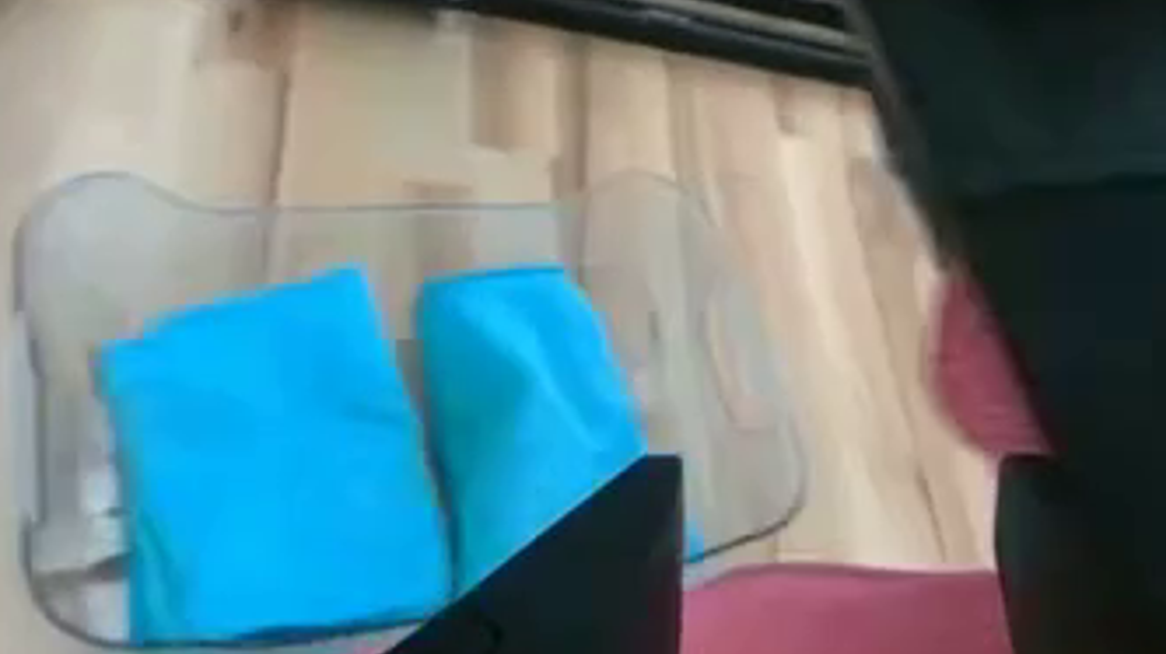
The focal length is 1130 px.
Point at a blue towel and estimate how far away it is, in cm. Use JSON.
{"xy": [288, 540], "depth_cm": 40.2}
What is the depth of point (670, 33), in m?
0.697
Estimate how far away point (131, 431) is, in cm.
39.9
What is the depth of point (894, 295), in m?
0.655
